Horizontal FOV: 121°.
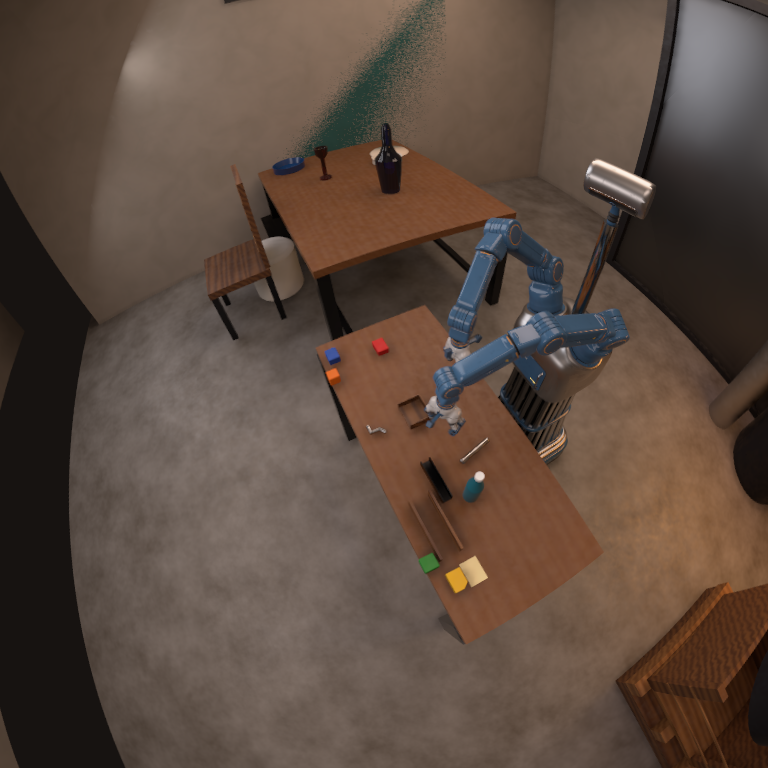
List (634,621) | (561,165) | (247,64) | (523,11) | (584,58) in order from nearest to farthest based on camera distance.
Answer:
(634,621), (247,64), (523,11), (584,58), (561,165)

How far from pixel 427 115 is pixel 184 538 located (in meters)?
4.401

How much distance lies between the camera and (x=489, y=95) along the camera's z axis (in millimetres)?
3132

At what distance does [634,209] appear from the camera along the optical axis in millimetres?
742

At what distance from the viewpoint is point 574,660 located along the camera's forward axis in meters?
1.333

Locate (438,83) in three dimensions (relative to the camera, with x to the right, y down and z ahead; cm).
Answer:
(57.3, -315.9, 286.1)

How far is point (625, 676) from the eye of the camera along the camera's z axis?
1175 millimetres

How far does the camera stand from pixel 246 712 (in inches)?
50.35

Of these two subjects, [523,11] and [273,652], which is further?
[523,11]

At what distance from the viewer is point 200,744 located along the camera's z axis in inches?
44.03

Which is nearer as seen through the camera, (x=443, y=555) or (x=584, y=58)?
(x=443, y=555)

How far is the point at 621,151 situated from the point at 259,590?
5.204 metres

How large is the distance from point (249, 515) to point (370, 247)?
1718mm

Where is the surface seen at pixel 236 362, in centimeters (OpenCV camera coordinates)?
(-115.0, -16.8, 266.3)

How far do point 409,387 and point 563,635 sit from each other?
1.568 metres

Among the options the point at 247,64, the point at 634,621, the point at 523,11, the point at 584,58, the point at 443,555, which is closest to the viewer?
the point at 443,555

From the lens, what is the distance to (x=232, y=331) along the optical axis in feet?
8.960

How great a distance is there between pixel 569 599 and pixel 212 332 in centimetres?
326.2

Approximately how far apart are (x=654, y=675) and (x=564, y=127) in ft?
17.652

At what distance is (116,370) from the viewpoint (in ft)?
9.053

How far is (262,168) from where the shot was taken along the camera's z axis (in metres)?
2.939

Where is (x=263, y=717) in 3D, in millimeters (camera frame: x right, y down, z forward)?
(-640, 1773, 1268)

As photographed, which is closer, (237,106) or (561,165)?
(237,106)
